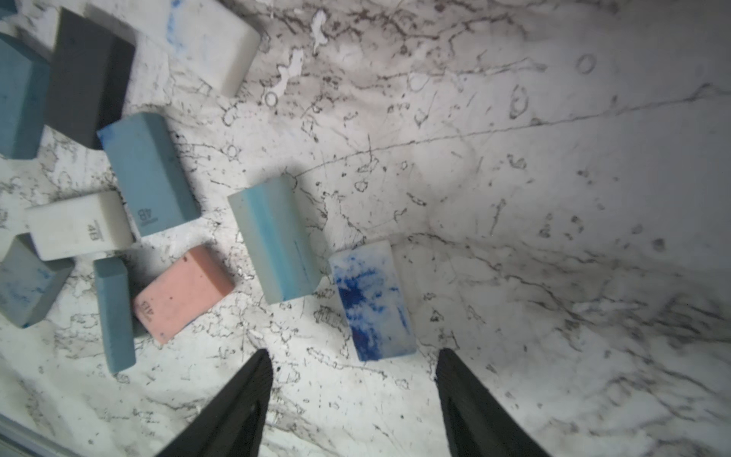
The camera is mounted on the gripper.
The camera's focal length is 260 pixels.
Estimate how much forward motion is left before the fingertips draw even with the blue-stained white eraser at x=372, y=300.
1.7 cm

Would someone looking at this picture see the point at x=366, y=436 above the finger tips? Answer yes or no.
no

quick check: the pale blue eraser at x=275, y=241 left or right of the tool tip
left

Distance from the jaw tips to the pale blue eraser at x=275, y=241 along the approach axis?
2.4 cm

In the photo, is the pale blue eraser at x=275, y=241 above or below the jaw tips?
above

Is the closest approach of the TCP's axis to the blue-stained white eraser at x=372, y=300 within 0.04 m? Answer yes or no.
yes

